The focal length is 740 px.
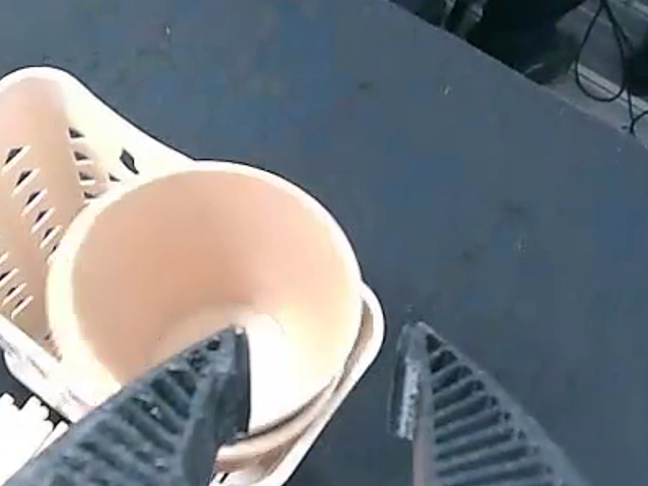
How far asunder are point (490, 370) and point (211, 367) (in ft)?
0.98

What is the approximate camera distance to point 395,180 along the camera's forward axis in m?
0.44

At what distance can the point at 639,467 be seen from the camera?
1.275ft

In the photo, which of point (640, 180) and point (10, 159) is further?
point (640, 180)

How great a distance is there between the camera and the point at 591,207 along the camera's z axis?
1.473ft

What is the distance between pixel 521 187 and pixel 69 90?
283 mm

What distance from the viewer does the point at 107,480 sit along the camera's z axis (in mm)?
94

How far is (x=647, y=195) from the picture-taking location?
459mm

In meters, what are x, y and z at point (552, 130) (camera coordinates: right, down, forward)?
(0.141, -0.070, 0.466)

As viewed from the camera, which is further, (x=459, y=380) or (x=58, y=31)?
(x=58, y=31)

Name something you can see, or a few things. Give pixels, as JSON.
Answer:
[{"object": "tan paper cup", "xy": [192, 254]}]

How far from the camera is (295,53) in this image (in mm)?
462

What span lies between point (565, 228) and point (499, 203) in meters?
0.04

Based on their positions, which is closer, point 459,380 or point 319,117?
point 459,380

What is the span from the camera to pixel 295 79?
454 mm

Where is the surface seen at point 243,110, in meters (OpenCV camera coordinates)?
(-0.048, -0.079, 0.438)

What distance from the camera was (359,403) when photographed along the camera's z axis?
369 millimetres

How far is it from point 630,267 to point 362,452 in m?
0.20
